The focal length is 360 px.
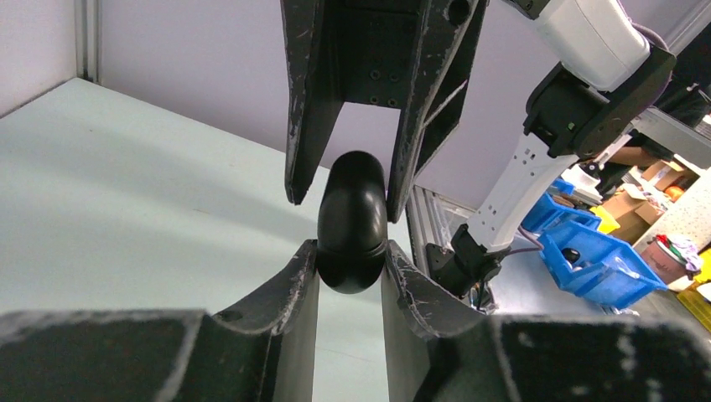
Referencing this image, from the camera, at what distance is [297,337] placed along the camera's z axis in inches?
2.89

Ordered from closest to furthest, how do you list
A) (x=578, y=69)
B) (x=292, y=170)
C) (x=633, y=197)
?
(x=292, y=170), (x=578, y=69), (x=633, y=197)

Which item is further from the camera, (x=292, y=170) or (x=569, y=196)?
(x=569, y=196)

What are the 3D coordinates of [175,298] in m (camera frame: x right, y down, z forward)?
(-0.229, 0.122, 0.450)

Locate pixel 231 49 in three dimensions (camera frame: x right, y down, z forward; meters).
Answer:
(-0.252, -0.303, 0.717)

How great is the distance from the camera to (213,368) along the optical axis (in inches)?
1.60

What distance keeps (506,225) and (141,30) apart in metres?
0.75

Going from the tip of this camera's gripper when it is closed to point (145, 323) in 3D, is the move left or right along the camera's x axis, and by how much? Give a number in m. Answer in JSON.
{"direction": "left", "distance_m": 0.018}

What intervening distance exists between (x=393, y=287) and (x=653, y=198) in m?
4.90

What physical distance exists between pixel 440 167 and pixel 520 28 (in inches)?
13.43

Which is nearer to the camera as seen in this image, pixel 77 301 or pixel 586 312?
pixel 77 301

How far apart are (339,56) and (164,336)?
0.17m

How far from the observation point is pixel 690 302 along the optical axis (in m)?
3.13

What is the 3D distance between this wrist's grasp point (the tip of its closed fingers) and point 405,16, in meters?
0.11

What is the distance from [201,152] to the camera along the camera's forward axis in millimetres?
678

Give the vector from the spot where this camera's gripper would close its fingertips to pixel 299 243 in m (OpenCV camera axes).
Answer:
(-0.097, 0.052, 0.462)

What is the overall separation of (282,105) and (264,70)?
82mm

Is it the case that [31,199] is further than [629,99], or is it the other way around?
[31,199]

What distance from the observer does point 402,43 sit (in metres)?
0.17

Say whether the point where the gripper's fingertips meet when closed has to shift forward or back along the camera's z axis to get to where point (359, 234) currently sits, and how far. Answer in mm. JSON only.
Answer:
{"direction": "back", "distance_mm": 32}

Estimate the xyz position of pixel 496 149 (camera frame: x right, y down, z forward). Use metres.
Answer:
(0.333, -0.125, 0.865)

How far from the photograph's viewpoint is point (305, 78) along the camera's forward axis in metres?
0.14

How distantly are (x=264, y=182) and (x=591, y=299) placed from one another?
79.9cm

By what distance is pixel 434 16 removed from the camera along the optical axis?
0.13 metres

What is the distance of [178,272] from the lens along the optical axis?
477 millimetres

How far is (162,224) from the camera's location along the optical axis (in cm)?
52.3

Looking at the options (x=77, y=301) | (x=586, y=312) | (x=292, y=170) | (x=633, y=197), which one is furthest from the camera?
(x=633, y=197)
